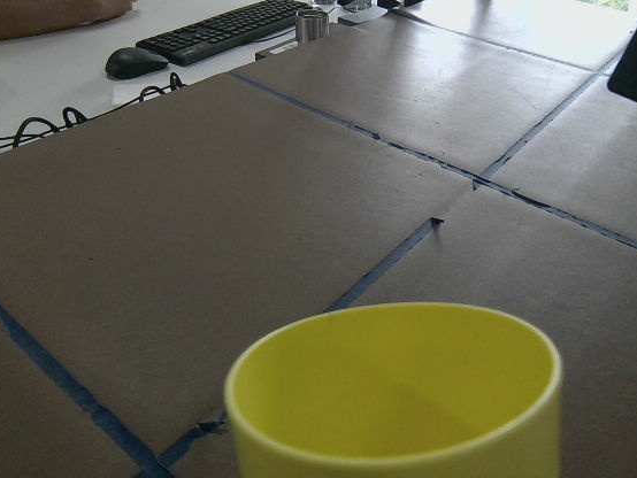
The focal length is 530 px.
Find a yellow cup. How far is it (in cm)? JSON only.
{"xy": [389, 391], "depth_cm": 16.5}
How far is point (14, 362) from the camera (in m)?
0.349
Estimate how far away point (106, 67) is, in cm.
93.0
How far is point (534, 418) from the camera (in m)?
0.117
